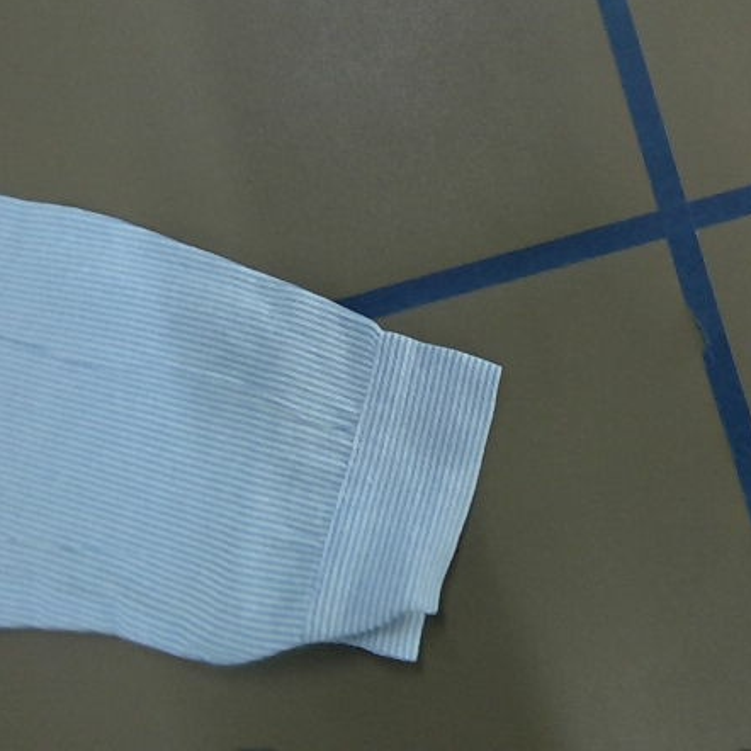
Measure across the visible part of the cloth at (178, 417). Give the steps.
True span ≈ 13.8 cm
Edges: (155, 646), (196, 251)
Span in pixels = √((196 - 155)² + (646 - 251)²) = 397 px
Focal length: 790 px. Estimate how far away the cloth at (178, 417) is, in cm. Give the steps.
Depth = focal length × true span / span in pixels = 790 × 13.8 / 397 = 27.5 cm
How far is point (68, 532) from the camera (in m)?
0.28
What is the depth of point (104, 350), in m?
0.28
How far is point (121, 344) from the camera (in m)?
0.28
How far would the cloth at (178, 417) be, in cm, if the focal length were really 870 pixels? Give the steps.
Depth = focal length × true span / span in pixels = 870 × 13.8 / 397 = 30.2 cm
